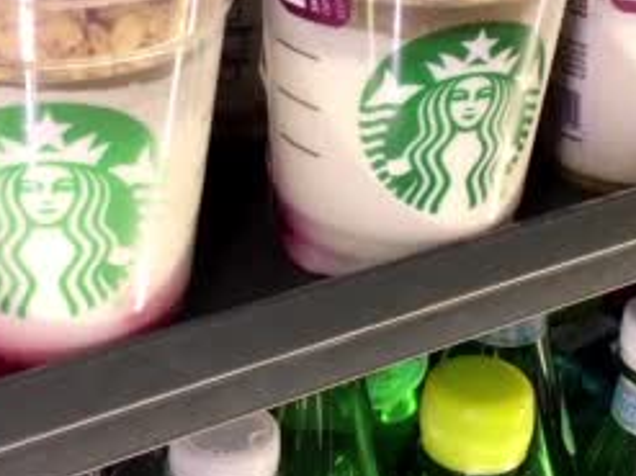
camera to the green bottle cap near [477, 415] distance pls
I need it in inches. Answer in JSON.
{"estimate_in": 25.1}
camera to the green bottle near [397, 418] distance pls
I need it in inches. Answer in JSON.
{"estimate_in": 27.7}
camera to pixel [99, 16] distance pls
I need it in inches. Answer in JSON.
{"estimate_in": 20.7}
camera to pixel [503, 83] distance pls
I need it in inches. Answer in JSON.
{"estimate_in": 23.1}
